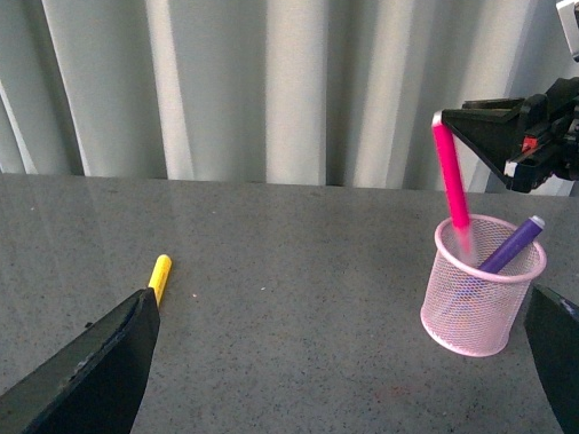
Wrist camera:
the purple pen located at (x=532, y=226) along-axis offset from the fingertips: 24.4 cm
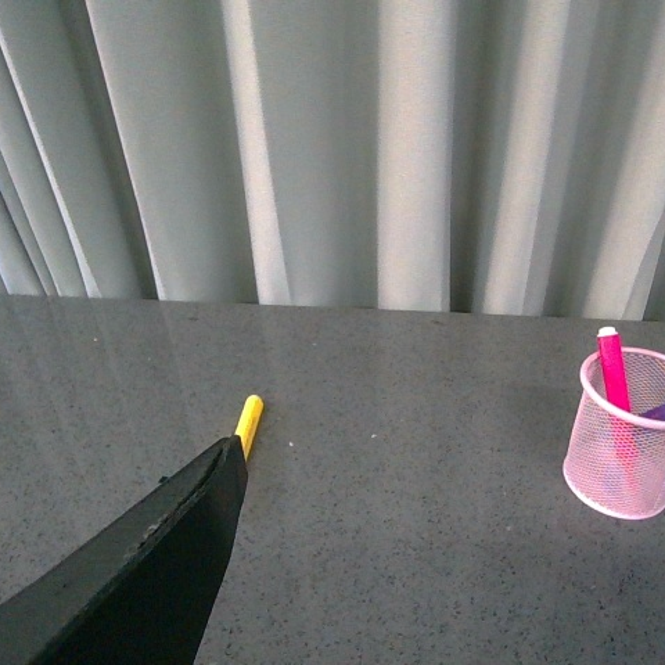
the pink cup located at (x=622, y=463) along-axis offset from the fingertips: 21.3 cm
